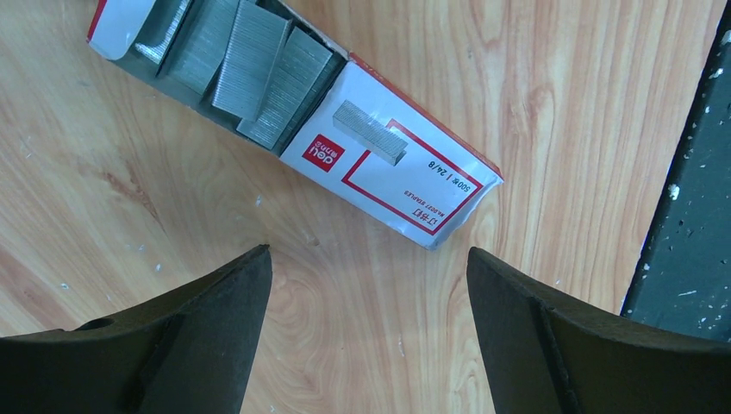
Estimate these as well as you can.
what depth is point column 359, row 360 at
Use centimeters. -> 19.9 centimeters.
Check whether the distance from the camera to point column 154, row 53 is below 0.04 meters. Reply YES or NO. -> NO.
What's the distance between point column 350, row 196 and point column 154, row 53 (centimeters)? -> 6.8 centimeters.
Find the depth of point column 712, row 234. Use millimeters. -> 166 millimeters.
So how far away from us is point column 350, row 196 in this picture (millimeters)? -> 128 millimeters.
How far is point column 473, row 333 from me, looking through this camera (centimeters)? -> 19.4 centimeters.
